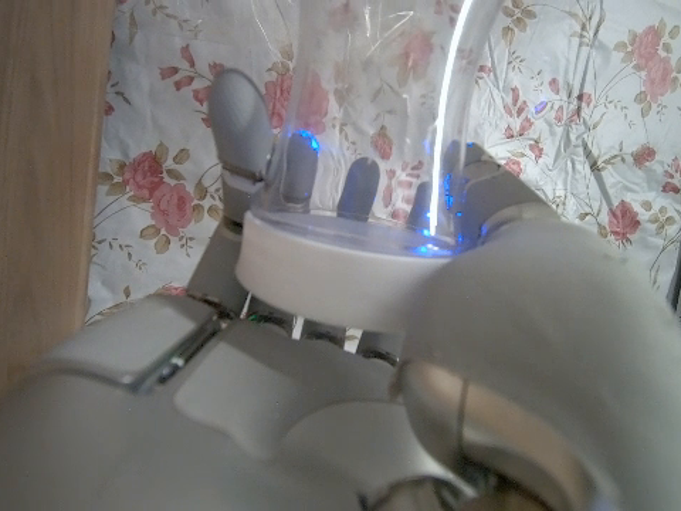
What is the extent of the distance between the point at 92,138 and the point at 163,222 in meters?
0.11

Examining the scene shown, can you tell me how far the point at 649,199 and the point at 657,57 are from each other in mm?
197

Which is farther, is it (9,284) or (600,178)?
(600,178)

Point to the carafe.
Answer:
(362,156)

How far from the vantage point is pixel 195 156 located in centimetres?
41.5

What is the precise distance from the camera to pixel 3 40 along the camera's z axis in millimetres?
250

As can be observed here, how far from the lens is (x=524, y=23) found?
0.44 m

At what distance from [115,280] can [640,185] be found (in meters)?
0.78

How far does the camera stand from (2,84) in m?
0.25

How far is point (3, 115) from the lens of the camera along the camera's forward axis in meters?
0.26

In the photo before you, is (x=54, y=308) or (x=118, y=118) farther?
(x=118, y=118)

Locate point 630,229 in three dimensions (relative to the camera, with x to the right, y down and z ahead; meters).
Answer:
(0.474, -0.039, 0.497)

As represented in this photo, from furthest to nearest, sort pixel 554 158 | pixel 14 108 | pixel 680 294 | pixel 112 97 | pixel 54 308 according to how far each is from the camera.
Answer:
pixel 680 294, pixel 554 158, pixel 112 97, pixel 54 308, pixel 14 108

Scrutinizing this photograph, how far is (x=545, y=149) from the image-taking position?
1.510ft

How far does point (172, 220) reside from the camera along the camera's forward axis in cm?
41.7

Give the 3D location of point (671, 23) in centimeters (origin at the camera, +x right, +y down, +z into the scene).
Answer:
(50.0, -32.3, 46.6)

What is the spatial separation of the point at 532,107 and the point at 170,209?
0.52m

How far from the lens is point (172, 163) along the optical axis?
1.354 ft
